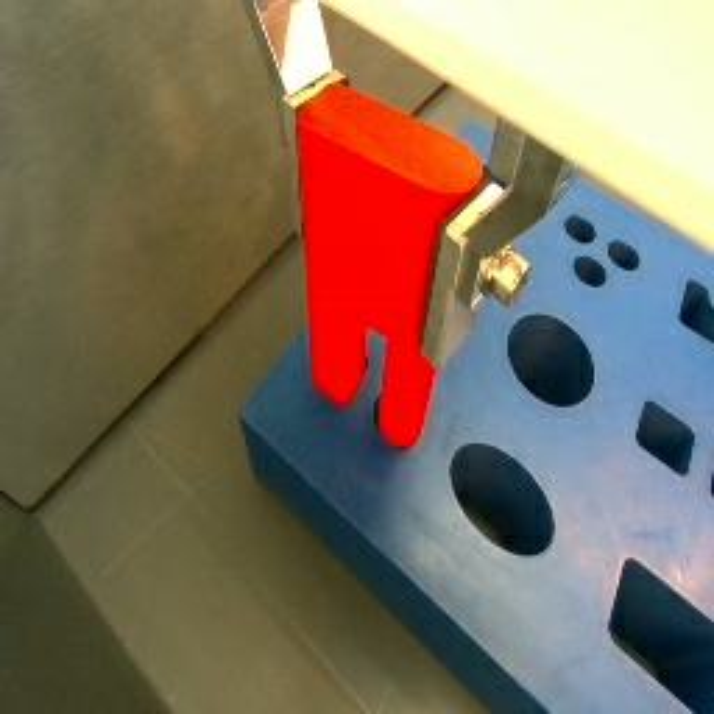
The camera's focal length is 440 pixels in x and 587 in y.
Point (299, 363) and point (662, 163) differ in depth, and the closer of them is point (662, 163).
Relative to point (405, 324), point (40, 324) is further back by 7.7 cm.
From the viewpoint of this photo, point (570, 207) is 26.9 cm away.
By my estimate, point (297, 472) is 18.8 cm from the camera.
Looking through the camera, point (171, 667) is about 19.3 cm away.
